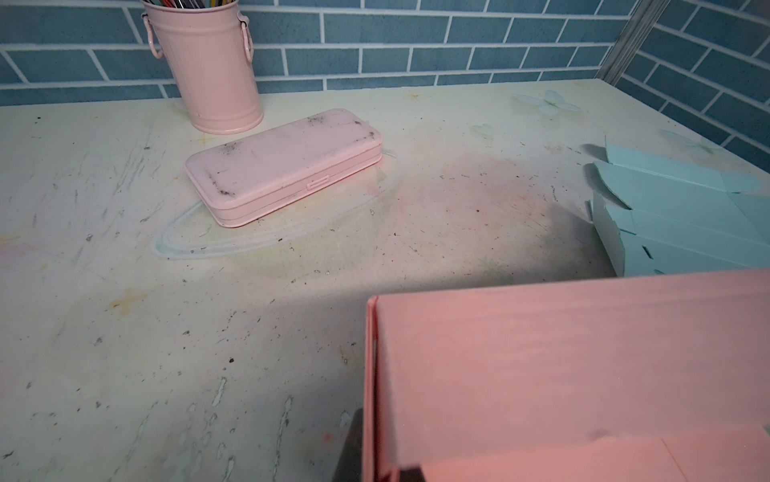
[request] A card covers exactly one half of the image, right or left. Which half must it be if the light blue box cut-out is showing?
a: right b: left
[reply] b
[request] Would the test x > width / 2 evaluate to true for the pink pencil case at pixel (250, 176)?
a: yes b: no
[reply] b
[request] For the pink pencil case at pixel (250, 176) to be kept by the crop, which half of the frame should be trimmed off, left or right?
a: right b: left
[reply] a
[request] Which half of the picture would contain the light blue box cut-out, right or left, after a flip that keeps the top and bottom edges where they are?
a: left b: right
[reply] a
